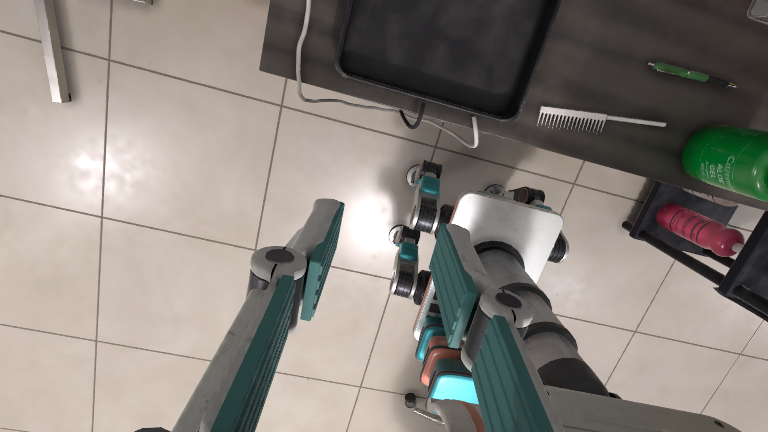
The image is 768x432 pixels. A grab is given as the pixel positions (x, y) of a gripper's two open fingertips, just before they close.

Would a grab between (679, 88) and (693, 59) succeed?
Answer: Yes

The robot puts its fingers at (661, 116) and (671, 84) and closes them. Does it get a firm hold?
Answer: No

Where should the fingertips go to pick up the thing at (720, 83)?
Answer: [[686, 87], [697, 62]]

